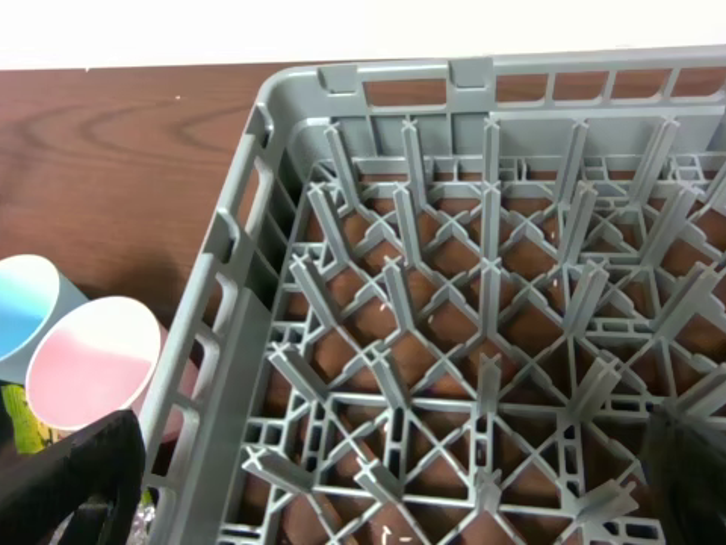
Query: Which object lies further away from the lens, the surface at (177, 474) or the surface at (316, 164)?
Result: surface at (316, 164)
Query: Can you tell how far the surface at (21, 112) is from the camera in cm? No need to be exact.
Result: 58
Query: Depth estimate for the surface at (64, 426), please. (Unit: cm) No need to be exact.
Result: 26
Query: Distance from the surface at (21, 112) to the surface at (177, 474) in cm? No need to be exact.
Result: 52
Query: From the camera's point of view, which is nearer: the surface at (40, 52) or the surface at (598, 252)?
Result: surface at (598, 252)
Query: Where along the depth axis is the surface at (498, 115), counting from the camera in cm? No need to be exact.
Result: 35
